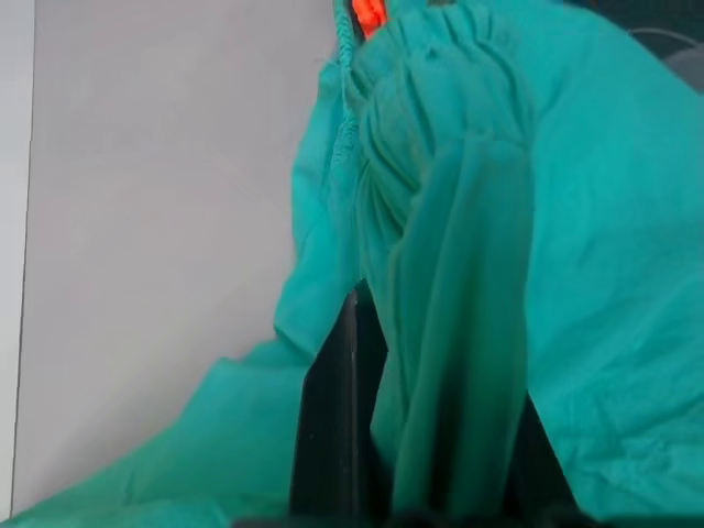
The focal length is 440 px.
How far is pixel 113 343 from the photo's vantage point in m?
0.23

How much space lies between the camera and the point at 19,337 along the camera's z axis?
237mm

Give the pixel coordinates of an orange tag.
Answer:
(371, 14)

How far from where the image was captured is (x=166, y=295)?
0.23 meters

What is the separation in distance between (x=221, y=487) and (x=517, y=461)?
13.6 centimetres

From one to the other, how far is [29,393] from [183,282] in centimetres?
9.8

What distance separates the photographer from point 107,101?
296mm

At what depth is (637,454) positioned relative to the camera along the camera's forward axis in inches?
5.93

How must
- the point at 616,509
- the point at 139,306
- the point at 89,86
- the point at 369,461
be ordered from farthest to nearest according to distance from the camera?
the point at 89,86
the point at 139,306
the point at 616,509
the point at 369,461

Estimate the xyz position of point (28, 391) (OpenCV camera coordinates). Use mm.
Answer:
(-169, 67, 224)

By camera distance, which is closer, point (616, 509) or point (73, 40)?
point (616, 509)

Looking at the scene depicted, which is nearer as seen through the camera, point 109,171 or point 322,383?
point 322,383

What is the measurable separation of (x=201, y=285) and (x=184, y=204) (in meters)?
0.05

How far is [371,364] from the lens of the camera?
68 millimetres

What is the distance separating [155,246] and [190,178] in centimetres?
4.6

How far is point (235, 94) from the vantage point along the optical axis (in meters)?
0.28

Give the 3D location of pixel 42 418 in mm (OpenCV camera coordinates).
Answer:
(-156, 79, 217)

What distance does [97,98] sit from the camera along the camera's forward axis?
298 millimetres
